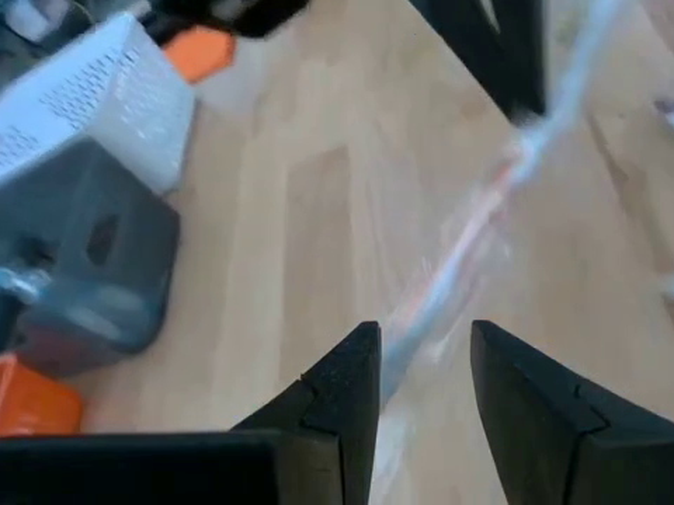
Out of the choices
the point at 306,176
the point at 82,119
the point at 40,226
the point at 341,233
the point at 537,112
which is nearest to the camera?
the point at 537,112

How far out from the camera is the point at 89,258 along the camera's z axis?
28.3 centimetres

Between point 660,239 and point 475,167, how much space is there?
98mm

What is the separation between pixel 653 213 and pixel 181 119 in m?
0.375

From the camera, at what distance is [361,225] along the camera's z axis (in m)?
0.268

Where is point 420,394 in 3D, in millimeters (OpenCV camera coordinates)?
(38, 64, 202)

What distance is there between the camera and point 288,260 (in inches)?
11.27

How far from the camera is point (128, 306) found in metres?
0.300

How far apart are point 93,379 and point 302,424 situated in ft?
1.073

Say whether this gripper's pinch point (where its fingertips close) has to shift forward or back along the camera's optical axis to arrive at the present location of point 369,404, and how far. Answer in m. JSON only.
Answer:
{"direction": "back", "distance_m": 0.025}

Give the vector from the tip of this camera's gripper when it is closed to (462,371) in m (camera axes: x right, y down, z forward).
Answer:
(0.035, 0.032, 0.088)

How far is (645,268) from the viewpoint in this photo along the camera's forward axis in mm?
174

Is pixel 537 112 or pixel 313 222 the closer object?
pixel 537 112

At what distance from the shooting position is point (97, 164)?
309mm

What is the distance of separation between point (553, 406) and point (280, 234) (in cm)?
25.1

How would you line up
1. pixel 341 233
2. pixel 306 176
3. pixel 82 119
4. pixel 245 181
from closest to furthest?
pixel 341 233
pixel 306 176
pixel 245 181
pixel 82 119

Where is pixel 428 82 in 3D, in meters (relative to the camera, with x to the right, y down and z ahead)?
(0.061, -0.112, 0.295)

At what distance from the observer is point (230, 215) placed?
13.38 inches

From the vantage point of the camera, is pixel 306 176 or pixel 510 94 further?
pixel 306 176

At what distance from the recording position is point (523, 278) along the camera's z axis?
201mm

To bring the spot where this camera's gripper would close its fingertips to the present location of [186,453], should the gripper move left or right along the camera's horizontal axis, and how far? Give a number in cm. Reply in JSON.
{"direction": "left", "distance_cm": 3.2}

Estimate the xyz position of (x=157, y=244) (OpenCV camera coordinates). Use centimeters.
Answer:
(-12.6, -0.5, 33.7)

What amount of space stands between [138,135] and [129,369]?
17.5 cm

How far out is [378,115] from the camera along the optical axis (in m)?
0.306

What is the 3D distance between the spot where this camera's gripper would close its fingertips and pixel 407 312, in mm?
118

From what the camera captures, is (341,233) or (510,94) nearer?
(510,94)

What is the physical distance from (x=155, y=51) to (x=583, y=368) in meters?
0.415
